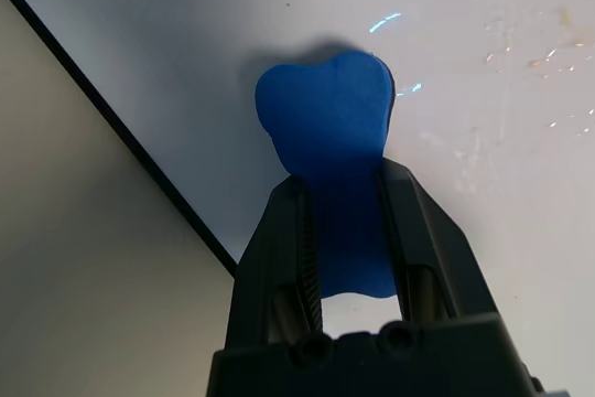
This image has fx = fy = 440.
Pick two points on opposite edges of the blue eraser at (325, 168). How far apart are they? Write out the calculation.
True size ≈ 7.6 cm
Edges: (325, 60), (325, 297)
Size in the image = 297 - 60 = 237 px
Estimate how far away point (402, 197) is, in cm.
10.8
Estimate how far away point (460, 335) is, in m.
0.068
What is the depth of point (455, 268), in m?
0.087
